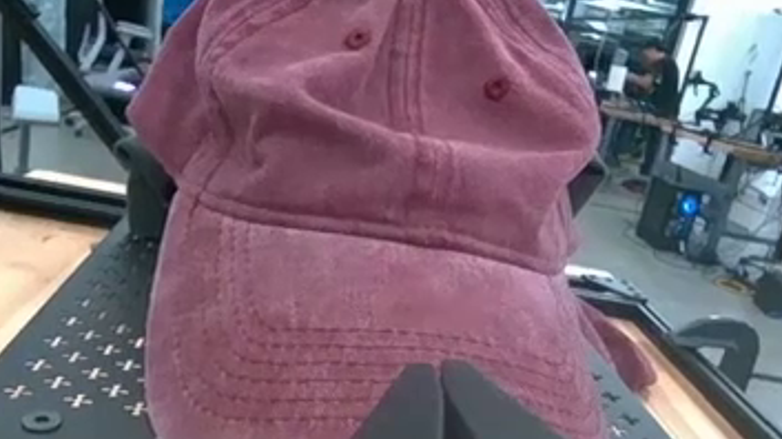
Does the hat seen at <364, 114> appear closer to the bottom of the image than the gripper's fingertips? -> no
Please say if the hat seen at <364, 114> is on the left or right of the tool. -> left
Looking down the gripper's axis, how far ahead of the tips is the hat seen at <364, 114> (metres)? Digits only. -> 0.134
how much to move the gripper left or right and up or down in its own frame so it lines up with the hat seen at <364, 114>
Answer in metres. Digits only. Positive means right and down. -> [-0.012, -0.022]
